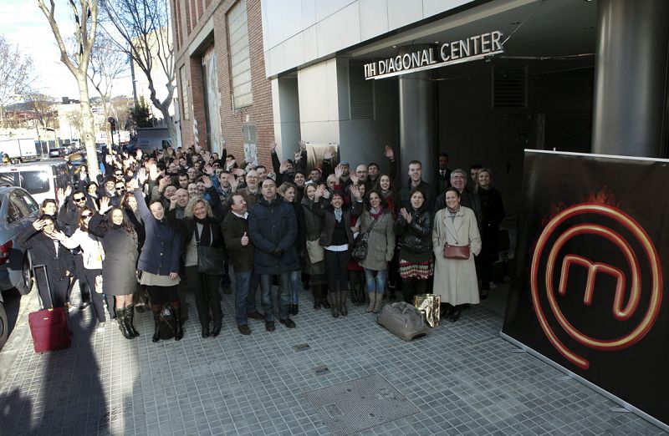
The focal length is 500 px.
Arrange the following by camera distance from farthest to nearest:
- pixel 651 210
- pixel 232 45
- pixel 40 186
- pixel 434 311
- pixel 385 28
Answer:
pixel 232 45 → pixel 40 186 → pixel 385 28 → pixel 434 311 → pixel 651 210

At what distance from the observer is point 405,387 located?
5.07 m

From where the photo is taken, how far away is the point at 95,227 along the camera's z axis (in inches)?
258

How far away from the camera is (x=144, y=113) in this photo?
5578cm

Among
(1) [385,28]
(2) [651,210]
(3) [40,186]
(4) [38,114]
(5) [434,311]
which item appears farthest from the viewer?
(4) [38,114]

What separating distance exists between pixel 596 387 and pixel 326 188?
4504 millimetres

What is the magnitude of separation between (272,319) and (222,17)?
16.3m

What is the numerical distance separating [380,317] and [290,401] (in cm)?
206

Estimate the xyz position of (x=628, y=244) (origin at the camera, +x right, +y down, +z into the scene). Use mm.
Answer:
(2575, 231, 4371)

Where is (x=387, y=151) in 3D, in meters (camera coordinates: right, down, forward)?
(1.00, -1.25, 9.38)

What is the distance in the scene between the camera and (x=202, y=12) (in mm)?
24375

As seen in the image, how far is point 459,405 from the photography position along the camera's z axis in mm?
4723

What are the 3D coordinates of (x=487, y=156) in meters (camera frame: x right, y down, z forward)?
(3.92, -1.57, 12.73)

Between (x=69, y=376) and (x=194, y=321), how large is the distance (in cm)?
181

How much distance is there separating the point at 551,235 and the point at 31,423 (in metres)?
5.52

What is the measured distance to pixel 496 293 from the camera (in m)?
7.66

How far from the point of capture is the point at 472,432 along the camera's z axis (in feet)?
14.1

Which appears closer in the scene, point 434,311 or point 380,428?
point 380,428

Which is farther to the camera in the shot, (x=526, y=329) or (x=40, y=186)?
(x=40, y=186)

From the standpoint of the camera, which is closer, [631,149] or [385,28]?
[631,149]

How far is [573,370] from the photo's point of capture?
198 inches

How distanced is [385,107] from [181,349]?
6956 millimetres

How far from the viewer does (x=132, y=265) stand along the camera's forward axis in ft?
21.5
